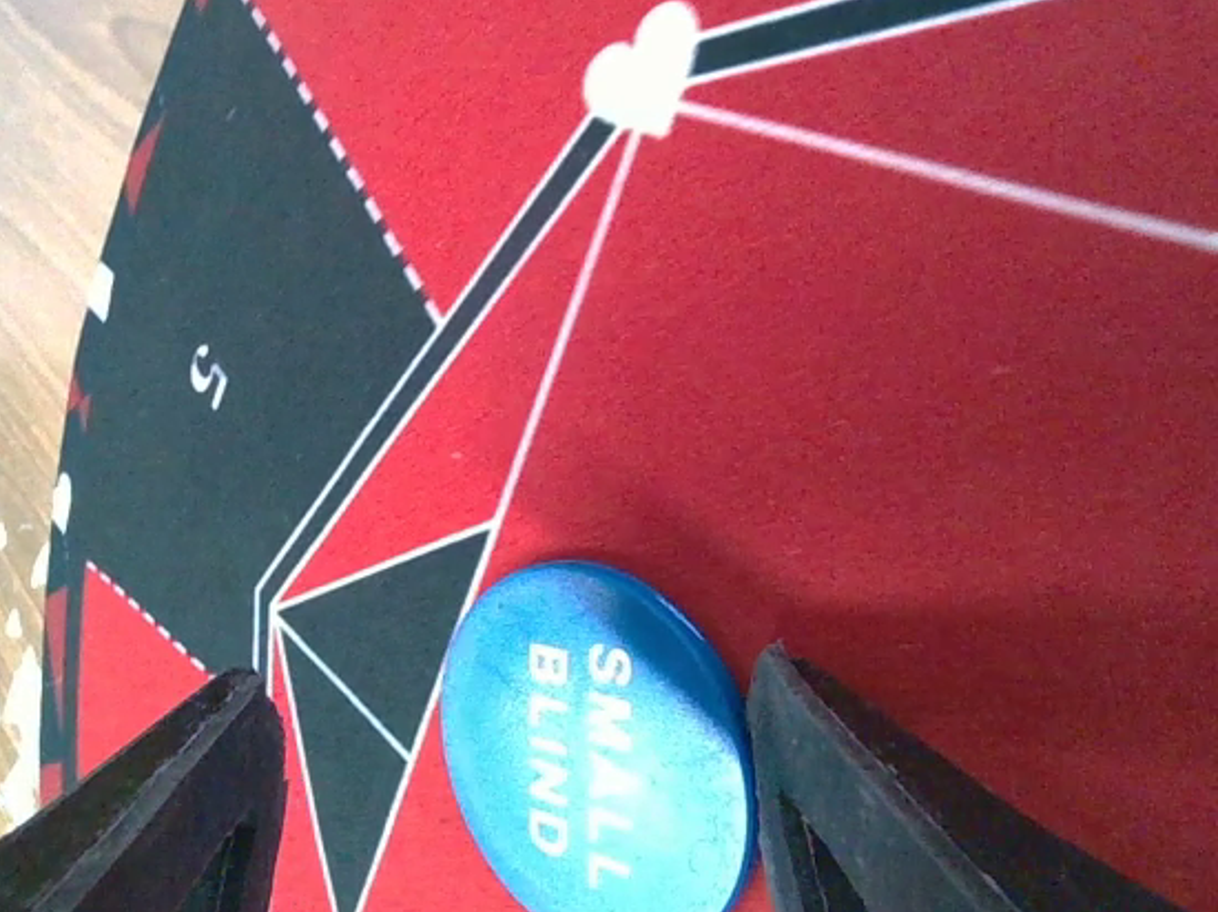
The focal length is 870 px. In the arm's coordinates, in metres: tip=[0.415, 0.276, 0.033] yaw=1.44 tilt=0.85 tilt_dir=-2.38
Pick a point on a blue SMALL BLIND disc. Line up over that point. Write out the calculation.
Blue SMALL BLIND disc: pixel (599, 753)
Spot straight below the gripper: (593, 683)
Gap right in the picture: about 0.000 m
Gap up in the picture: about -0.009 m
Picture right, in the arm's axes = (cos(yaw), sin(yaw)) = (cos(1.44), sin(1.44)) = (0.130, 0.991)
Picture up, in the arm's axes = (-sin(yaw), cos(yaw)) = (-0.991, 0.130)
Move = gap right * picture right + gap up * picture up = 0.000 * (0.130, 0.991) + (-0.009) * (-0.991, 0.130) = (0.009, -0.001) m
New position = tip + move = (0.415, 0.276) + (0.009, -0.001) = (0.424, 0.275) m
Distance to move = sqrt(0.009^2 + (-0.001)^2) = 0.009 m
Lined up already (within 0.02 m)? 0.009 < 0.02, so yes
